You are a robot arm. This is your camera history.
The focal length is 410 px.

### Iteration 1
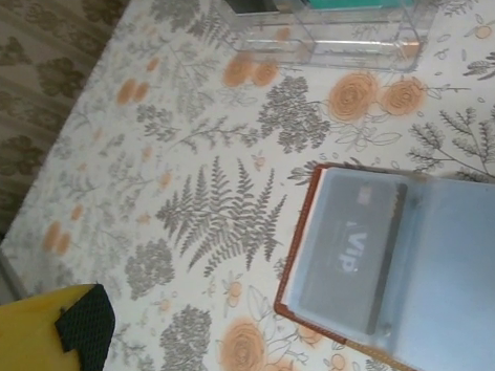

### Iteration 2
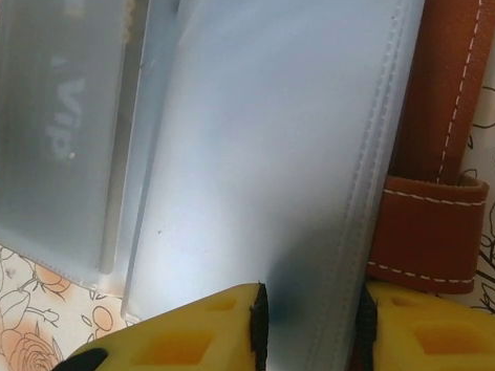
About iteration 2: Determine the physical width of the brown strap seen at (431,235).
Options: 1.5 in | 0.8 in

0.8 in

